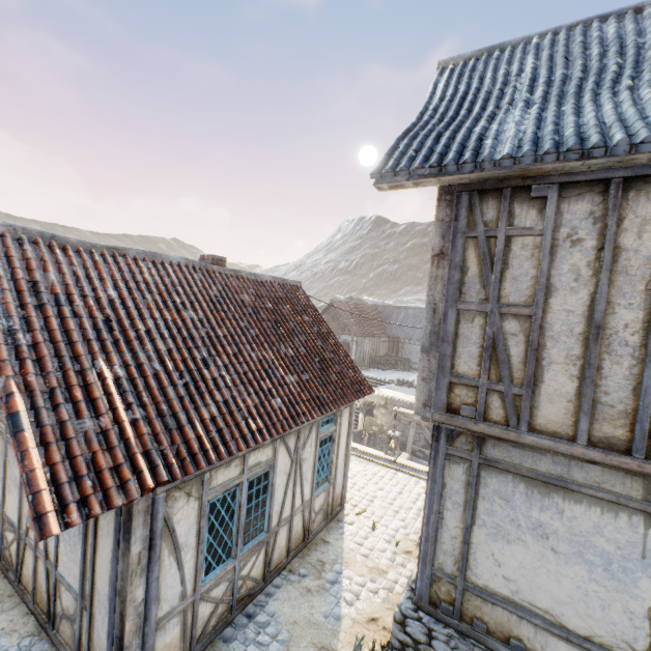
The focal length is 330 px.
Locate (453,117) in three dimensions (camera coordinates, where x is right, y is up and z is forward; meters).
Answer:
(1.78, 2.88, 4.59)

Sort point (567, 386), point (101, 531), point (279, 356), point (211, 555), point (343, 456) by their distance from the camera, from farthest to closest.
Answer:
point (343, 456)
point (279, 356)
point (211, 555)
point (101, 531)
point (567, 386)

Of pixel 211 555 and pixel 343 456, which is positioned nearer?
pixel 211 555

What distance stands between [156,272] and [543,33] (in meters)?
7.85

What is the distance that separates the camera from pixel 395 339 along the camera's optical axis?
3339 cm

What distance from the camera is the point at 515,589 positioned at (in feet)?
14.2

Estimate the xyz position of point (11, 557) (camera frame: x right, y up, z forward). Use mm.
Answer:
(-5523, -4081, 5862)

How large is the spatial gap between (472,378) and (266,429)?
3.52m

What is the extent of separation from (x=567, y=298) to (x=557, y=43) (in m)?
4.43

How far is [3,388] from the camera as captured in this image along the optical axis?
3.56 metres

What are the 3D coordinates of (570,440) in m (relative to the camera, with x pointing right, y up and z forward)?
(2.61, -1.22, 3.54)

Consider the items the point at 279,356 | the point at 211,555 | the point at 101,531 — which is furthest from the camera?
the point at 279,356

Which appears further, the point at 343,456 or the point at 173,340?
the point at 343,456

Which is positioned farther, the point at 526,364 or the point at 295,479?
the point at 295,479

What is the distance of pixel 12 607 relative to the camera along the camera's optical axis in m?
5.39

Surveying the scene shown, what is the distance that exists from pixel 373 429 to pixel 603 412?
18.9m

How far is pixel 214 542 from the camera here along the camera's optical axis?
5007 millimetres

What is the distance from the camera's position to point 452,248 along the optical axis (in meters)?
4.11

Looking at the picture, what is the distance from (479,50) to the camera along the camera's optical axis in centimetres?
580

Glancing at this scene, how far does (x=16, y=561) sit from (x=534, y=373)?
28.2 ft

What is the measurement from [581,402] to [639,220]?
190 cm

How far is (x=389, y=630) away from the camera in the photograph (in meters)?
5.61

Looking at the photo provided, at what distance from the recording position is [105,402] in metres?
4.21
